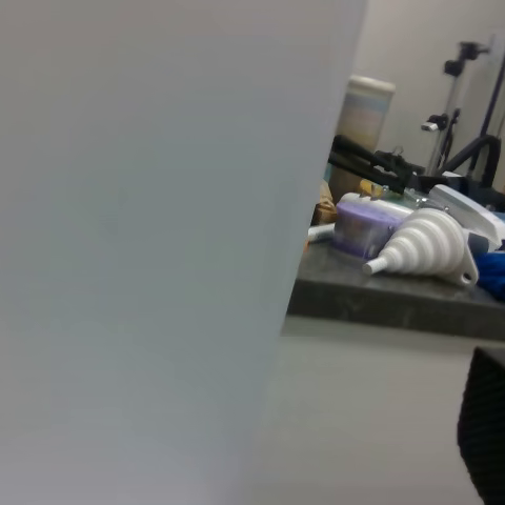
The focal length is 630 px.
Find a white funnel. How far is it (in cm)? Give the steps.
Location: (429, 244)
Edge pixels: (420, 274), (428, 208)
Span in the image = sqrt((428 - 420)^2 + (274 - 208)^2) = 66 px
True span ≈ 8.6 cm
Depth = focal length * true span / span in the image = 630 * 8.6 / 66 = 82.1 cm
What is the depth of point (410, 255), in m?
0.78
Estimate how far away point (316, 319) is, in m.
0.67
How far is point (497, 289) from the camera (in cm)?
78.6
